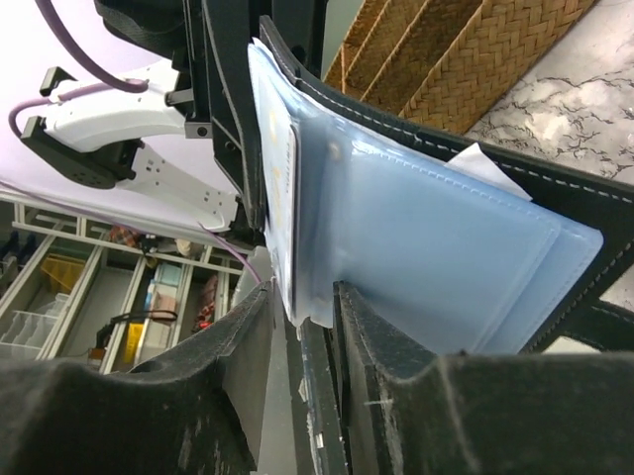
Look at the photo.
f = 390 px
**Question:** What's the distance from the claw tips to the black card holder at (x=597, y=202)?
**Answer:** I estimate 9.6 centimetres.

